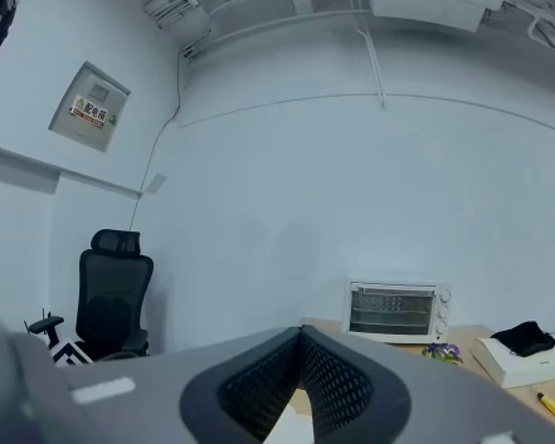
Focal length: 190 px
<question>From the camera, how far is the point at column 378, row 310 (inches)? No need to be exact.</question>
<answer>23 in.</answer>
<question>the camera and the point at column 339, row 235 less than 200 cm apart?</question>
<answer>Yes.</answer>
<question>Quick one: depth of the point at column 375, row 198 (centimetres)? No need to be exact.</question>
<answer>89 cm.</answer>
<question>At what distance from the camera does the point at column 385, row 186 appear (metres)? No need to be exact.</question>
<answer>0.88 m.</answer>
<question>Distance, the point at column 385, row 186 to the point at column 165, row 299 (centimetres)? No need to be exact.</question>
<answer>166 cm.</answer>
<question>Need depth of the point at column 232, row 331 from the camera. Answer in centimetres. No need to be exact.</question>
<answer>106 cm.</answer>
